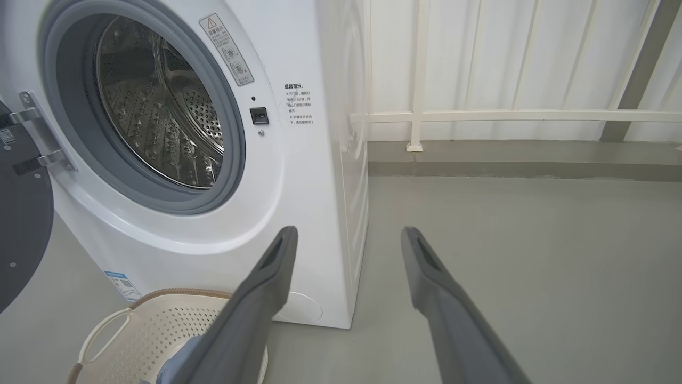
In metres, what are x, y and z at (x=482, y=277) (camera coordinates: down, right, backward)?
(0.205, 0.342, -0.622)

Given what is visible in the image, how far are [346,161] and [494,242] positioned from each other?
21.38 inches

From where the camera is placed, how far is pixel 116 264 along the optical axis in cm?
55.4

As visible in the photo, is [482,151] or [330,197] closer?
[330,197]

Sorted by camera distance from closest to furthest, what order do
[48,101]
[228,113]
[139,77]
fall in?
[228,113] → [48,101] → [139,77]

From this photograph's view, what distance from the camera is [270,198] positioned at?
393 millimetres

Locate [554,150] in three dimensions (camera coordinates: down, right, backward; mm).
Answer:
(-160, 843, -1008)

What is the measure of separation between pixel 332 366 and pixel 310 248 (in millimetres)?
248

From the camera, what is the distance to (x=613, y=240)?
0.669m

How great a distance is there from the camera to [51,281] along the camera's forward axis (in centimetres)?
74.4

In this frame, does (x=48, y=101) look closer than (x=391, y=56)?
Yes

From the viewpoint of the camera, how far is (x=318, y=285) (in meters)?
0.462

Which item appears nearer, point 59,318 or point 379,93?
point 59,318

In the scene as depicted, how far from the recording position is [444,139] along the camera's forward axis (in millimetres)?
1167

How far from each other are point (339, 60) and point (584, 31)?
1.027 metres

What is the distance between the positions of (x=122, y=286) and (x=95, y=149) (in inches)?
13.87

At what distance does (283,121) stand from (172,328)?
0.514m

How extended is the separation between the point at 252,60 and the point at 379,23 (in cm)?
80.2

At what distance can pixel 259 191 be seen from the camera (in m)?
0.397

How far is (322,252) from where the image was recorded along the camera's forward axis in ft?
1.366

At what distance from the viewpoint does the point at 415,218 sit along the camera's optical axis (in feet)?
2.731

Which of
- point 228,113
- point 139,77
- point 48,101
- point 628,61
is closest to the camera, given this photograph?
point 228,113

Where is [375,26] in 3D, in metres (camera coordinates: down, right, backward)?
(-0.588, 0.130, -0.930)
